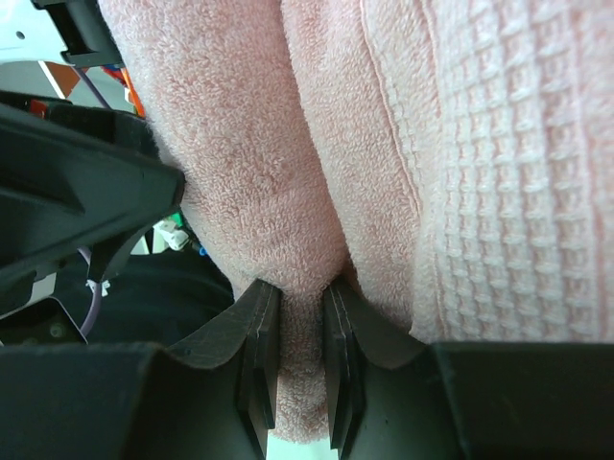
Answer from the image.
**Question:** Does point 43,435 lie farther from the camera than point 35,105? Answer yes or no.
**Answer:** No

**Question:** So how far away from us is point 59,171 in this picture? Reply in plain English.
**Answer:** The camera is 121 millimeters from point 59,171.

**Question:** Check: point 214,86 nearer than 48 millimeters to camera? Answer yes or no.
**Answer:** No

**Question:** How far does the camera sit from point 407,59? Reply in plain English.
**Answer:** Depth: 82 millimeters.

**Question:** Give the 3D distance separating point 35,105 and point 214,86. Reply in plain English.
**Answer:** Close to 103 millimeters.

